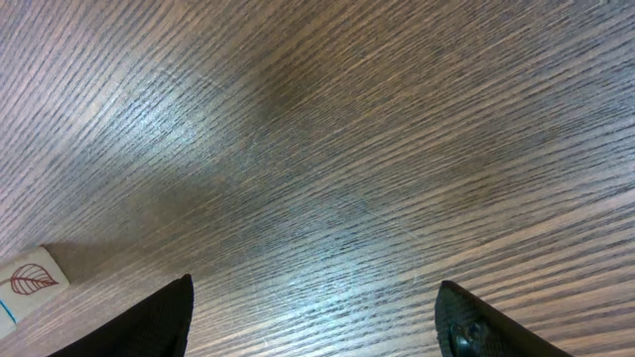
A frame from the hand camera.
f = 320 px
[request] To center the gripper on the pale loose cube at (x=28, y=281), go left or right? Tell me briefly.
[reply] Looks like left.
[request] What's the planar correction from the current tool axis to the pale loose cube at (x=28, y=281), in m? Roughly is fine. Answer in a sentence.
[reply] Move 0.16 m left and 0.06 m down.
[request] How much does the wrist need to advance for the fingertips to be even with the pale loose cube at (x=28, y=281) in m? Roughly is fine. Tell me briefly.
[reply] Roughly 0.06 m ahead of the tips.
